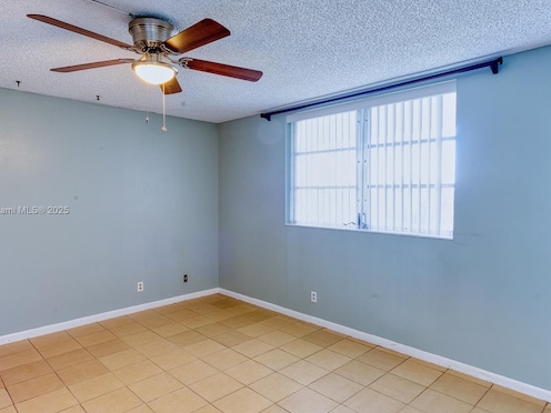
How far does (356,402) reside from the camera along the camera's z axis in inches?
97.3

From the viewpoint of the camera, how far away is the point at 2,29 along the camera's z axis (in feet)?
7.26

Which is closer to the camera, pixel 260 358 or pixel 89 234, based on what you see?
pixel 260 358

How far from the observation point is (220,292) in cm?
523

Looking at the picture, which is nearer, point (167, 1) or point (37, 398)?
point (167, 1)

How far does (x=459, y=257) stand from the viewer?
2.86 m

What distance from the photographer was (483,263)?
273cm

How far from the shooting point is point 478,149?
2.76 m

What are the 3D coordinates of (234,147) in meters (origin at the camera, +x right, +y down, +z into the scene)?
(-0.56, -0.83, 4.98)

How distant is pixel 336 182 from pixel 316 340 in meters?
1.64

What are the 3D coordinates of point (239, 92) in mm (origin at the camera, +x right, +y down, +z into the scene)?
(-355, -1126, 3545)

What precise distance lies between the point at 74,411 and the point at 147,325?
1572 millimetres

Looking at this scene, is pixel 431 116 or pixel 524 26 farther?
pixel 431 116

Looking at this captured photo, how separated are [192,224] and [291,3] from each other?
3554 millimetres

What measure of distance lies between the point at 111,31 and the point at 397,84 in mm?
2295

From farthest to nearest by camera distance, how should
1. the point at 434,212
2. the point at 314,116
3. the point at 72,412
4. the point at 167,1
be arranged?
the point at 314,116 > the point at 434,212 > the point at 72,412 > the point at 167,1

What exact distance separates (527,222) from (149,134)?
406cm

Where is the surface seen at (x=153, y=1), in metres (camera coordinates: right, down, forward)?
(-0.63, -1.07, 1.88)

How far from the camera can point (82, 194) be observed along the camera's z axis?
13.1ft

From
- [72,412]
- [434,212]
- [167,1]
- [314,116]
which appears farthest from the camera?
[314,116]

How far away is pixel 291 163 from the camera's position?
169 inches

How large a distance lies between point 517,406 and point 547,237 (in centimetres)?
118

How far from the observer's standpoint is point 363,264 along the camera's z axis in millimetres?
3502
